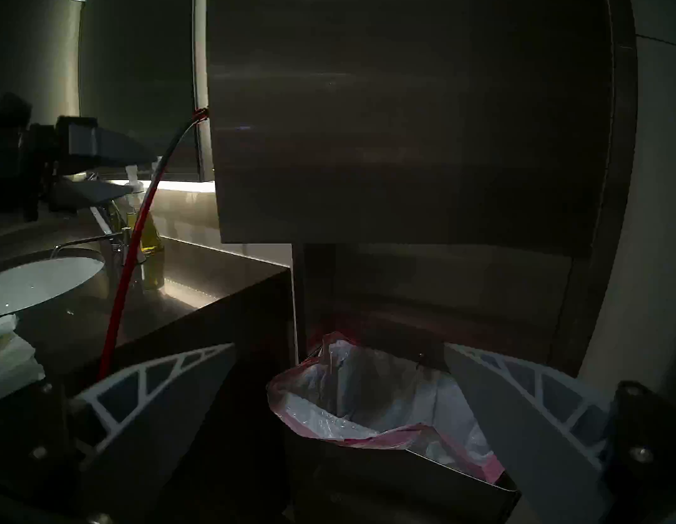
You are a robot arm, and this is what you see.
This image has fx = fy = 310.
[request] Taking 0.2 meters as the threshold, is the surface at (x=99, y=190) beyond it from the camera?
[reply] yep
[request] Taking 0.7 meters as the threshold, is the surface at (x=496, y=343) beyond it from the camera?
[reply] nope
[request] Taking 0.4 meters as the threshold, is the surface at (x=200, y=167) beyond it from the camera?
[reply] yep
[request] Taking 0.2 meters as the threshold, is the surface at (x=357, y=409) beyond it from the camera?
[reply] yep
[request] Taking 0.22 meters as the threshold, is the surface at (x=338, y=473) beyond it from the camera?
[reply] yep
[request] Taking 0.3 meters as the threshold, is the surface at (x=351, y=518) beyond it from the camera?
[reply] yep
